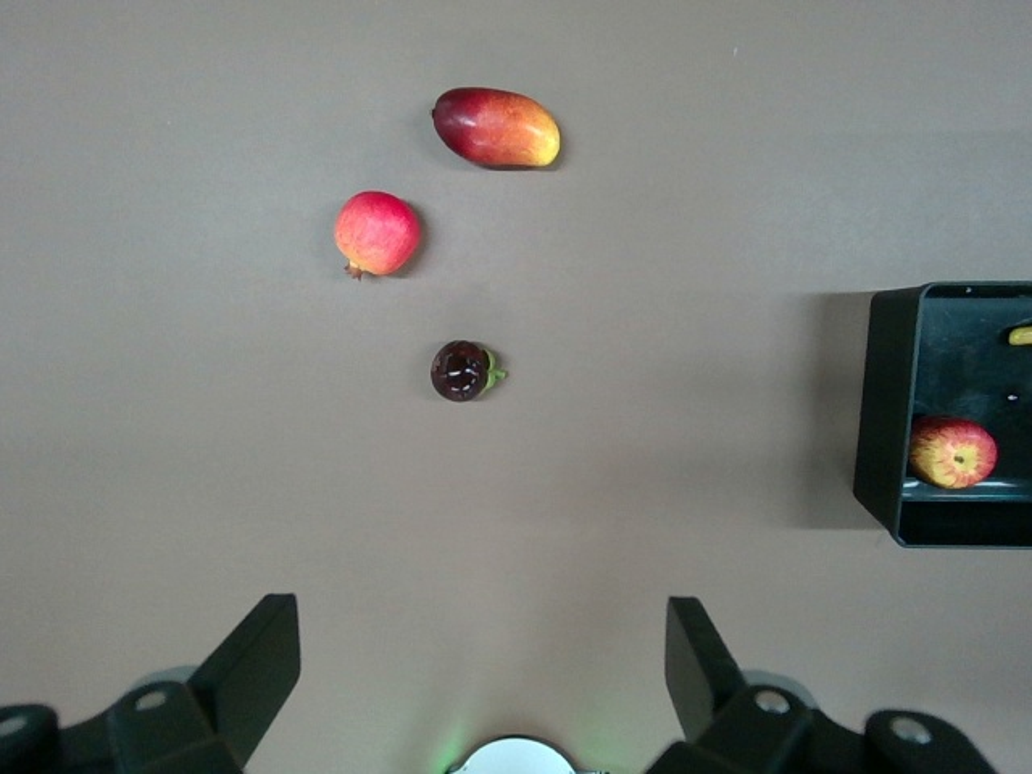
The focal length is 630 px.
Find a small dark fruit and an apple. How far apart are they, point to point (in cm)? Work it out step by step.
Small dark fruit: at (463, 371), depth: about 61.5 cm
Apple: at (952, 447), depth: about 58.5 cm
Difference across the image: about 46.9 cm
Depth difference = 61.5 - 58.5 = 3.0 cm
Total distance = sqrt(difference across the image^2 + depth difference^2) = sqrt(46.9^2 + 3.0^2) = 47.0 cm
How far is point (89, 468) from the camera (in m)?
0.710
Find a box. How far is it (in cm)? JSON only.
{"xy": [940, 355], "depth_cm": 63.4}
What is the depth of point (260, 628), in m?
0.131
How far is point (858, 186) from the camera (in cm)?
61.2
